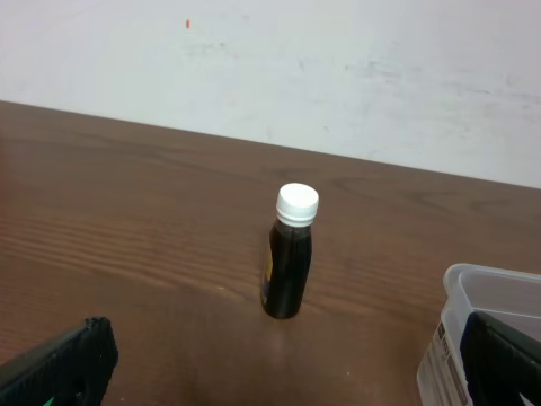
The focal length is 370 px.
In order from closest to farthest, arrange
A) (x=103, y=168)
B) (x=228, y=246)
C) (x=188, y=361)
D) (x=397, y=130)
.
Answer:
(x=188, y=361) → (x=228, y=246) → (x=103, y=168) → (x=397, y=130)

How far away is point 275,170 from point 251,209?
4.46 inches

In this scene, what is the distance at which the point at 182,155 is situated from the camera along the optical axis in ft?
1.81

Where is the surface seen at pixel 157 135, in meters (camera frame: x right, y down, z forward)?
(-0.184, -0.109, 0.602)

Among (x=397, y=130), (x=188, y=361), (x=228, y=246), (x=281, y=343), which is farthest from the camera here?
(x=397, y=130)

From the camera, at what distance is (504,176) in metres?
0.60

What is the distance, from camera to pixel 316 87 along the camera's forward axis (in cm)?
56.5

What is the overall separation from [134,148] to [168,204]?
0.17 m

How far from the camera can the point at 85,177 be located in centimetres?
46.7

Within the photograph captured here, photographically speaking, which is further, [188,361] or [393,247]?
[393,247]

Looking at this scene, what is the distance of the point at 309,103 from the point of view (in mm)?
579

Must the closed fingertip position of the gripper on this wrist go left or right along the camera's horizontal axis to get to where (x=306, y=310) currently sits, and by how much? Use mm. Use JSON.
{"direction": "right", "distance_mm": 30}

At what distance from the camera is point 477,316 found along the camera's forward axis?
8.8 cm

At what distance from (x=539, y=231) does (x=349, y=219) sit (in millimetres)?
268

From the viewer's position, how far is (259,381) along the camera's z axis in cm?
25.9

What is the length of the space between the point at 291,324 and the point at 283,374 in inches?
1.90

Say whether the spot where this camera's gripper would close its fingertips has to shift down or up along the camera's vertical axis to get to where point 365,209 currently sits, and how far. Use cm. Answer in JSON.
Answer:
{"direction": "up", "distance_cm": 2.6}

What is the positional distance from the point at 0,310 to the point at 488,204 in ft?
1.95

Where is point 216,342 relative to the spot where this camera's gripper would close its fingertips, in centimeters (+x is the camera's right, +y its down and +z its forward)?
(-4.3, 7.4, 18.9)

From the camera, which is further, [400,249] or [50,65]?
[50,65]

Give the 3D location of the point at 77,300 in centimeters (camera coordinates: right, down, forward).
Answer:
(-15.8, 8.0, 30.2)

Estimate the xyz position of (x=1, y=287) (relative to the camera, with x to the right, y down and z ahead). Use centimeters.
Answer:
(-22.2, 6.9, 30.5)

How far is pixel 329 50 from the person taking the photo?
0.54m

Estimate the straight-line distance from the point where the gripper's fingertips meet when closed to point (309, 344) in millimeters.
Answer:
213

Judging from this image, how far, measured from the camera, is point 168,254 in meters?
0.36

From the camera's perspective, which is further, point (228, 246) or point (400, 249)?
point (400, 249)

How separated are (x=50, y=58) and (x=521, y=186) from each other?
0.81m
